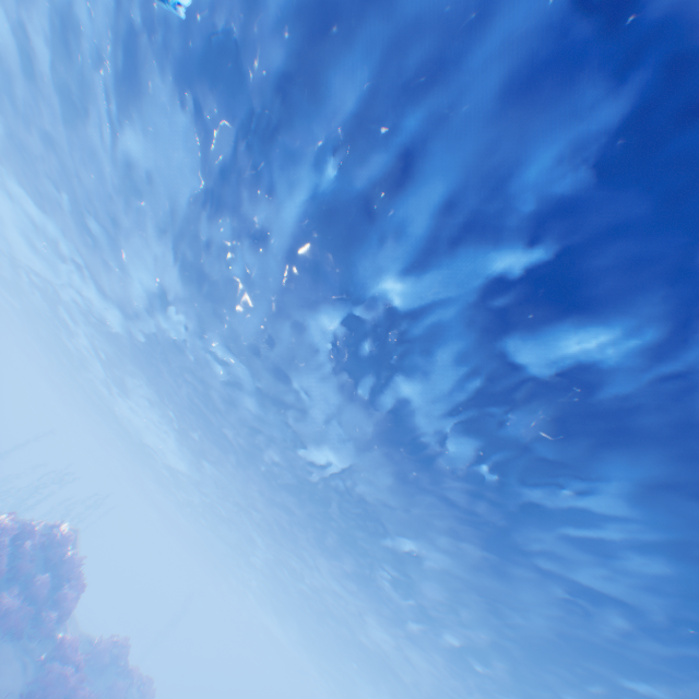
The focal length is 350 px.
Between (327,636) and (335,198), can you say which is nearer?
(335,198)

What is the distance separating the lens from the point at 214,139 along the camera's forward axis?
408 inches

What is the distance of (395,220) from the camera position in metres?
8.37

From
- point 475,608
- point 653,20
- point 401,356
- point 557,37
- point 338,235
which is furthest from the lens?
point 475,608

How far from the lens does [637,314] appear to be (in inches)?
258

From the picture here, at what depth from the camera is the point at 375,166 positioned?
8.02m

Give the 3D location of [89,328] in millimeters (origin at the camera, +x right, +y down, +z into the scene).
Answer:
(-20380, -1666, 27344)

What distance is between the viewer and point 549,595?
11898 millimetres

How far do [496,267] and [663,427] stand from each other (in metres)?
4.79

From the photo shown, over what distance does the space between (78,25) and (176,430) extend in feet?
78.6

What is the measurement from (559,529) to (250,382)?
13.1 meters

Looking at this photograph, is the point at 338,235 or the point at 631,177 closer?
the point at 631,177

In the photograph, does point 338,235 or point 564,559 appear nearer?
point 338,235

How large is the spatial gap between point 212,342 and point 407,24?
554 inches

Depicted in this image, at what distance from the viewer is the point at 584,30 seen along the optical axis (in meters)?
5.19

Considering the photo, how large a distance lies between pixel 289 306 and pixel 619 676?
55.6 feet

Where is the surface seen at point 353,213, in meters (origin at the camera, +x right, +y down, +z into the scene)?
(0.10, -3.48, 8.95)

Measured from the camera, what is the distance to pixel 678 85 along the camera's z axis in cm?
495

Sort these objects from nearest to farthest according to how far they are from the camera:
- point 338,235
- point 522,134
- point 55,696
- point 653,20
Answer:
point 653,20, point 522,134, point 338,235, point 55,696

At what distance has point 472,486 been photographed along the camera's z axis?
1142 cm

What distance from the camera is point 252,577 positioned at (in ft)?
127

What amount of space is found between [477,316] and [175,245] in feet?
40.8

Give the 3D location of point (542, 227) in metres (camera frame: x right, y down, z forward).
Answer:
(3.72, -2.35, 6.74)
